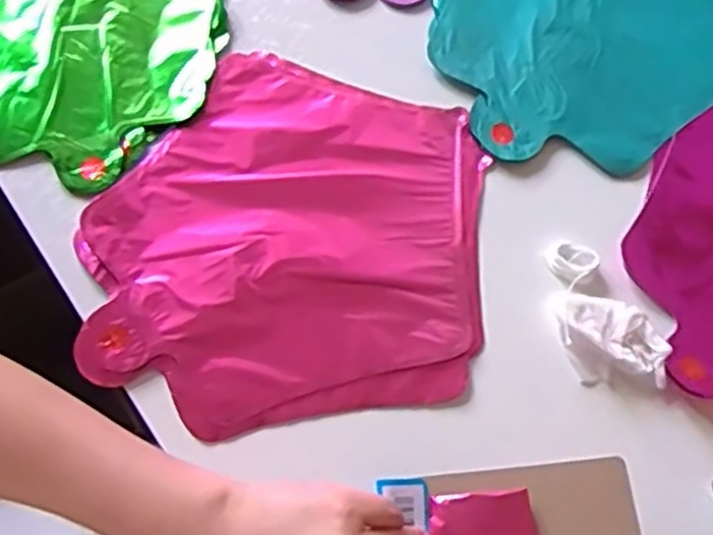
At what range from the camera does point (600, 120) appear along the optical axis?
0.528m

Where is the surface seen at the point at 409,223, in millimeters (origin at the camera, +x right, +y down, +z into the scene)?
(34, -28, 492)

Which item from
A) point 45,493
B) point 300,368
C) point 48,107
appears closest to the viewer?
point 45,493

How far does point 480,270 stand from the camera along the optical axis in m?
0.486

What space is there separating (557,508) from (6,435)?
0.997 ft

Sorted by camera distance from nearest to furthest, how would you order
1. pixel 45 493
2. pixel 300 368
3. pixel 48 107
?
pixel 45 493 → pixel 300 368 → pixel 48 107

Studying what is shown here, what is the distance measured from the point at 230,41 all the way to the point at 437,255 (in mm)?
210

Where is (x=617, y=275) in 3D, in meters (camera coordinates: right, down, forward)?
(0.164, 0.005, 0.489)

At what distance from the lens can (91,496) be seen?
0.381 metres

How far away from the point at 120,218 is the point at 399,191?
0.178 metres

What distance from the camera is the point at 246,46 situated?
0.532m

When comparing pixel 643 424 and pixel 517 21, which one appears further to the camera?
pixel 517 21

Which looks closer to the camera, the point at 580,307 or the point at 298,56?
the point at 580,307

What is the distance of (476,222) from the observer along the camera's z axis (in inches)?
19.56

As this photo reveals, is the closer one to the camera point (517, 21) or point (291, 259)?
point (291, 259)

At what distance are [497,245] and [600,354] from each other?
0.091 metres

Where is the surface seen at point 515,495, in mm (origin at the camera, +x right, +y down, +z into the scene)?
(90, 129, 439)

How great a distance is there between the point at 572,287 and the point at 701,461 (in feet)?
0.403

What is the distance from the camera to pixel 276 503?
0.378 meters

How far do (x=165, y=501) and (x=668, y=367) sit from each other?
301 millimetres

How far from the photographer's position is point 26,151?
498mm

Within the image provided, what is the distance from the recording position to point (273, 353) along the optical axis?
0.462m

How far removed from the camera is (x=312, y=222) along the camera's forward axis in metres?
0.487
